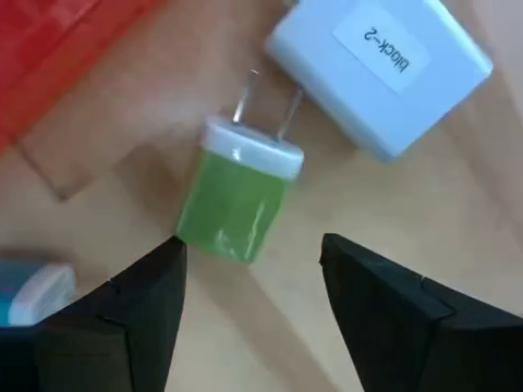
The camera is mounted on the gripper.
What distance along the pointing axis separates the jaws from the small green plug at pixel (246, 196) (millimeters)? That'd be 7 millimeters.
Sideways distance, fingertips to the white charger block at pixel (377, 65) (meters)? I'd say 0.029 meters to the right.
